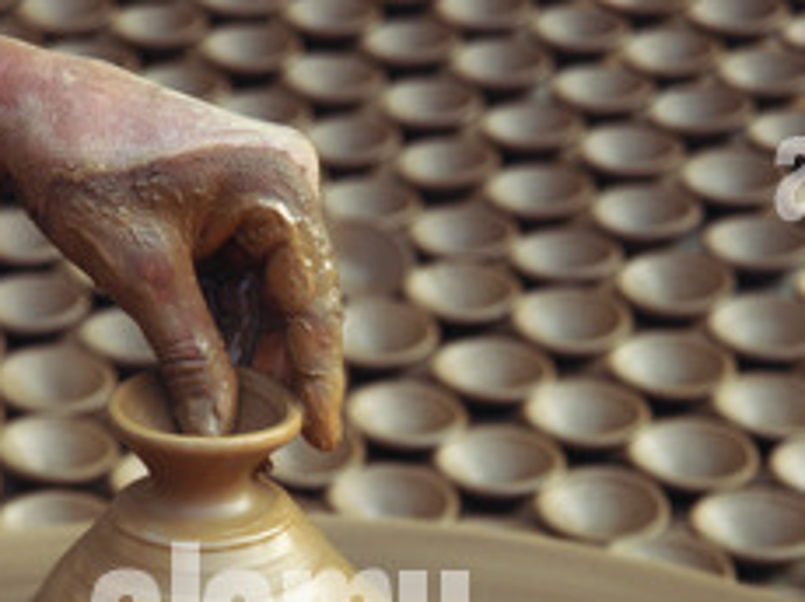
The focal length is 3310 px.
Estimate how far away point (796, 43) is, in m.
2.452
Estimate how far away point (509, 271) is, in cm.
220.7
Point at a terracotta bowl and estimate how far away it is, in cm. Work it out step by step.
Position in the image: (603, 505)
Endpoints: (537, 502), (666, 505)
Span in the image = sqrt((666 - 537)^2 + (505 - 502)^2) = 129 px
Actual span ≈ 7.5 cm
Distance = focal length * actual span / span in the image = 3310 * 7.5 / 129 = 192.4 cm
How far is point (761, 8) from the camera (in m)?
2.504
